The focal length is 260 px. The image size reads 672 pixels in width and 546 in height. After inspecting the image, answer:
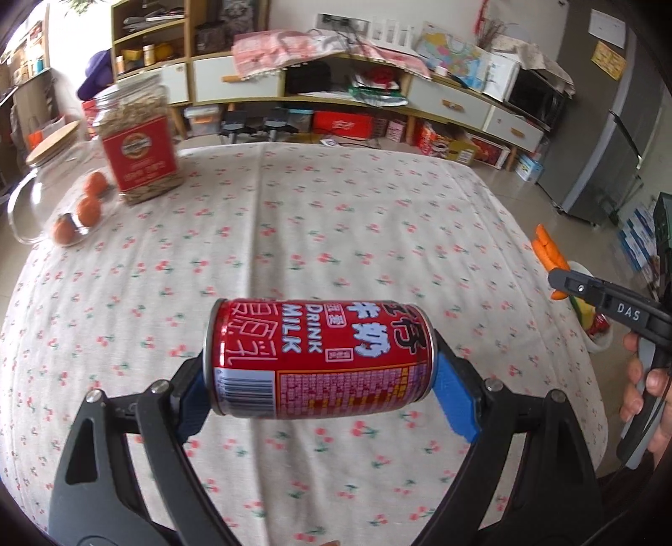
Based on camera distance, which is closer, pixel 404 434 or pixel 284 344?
pixel 284 344

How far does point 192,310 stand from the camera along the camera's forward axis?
0.600 ft

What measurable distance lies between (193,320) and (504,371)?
27.0 cm

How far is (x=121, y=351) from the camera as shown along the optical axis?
14.9 centimetres

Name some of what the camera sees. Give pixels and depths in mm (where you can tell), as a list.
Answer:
- wooden lid [45,147]
- red milk drink can [318,358]: 85 mm
- fridge [605,139]
- cherry-print tablecloth [293,234]: 250 mm
- red label [139,155]: 211 mm

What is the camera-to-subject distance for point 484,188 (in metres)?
0.383

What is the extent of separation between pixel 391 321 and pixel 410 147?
1.265m

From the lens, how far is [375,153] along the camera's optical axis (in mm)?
374

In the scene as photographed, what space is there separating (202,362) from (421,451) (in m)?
0.159

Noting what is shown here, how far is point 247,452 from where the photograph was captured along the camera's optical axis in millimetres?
127

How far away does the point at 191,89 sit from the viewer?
77.6 centimetres

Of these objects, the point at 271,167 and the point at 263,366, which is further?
the point at 271,167

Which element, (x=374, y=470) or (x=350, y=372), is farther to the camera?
(x=374, y=470)

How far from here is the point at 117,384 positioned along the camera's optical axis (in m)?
0.132

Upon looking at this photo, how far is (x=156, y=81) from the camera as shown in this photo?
7.01 inches

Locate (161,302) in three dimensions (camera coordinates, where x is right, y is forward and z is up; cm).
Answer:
(-13.6, 18.2, -3.1)

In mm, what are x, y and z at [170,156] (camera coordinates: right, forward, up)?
(-178, 240, 124)

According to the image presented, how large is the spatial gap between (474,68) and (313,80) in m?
0.876
